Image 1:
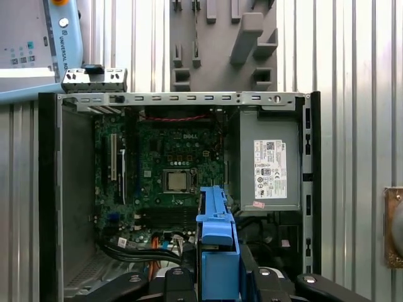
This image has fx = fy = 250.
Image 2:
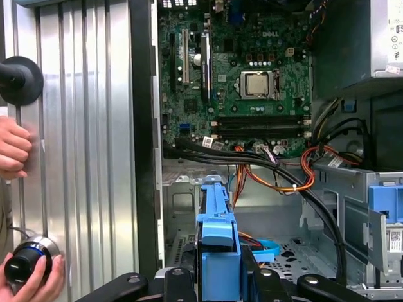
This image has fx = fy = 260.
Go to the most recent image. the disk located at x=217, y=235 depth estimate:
0.134 m
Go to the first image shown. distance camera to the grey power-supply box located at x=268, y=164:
0.330 m
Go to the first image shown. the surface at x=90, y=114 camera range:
0.458 m
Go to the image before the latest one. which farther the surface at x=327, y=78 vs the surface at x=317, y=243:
The surface at x=327, y=78
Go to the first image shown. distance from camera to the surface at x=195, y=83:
0.480 m
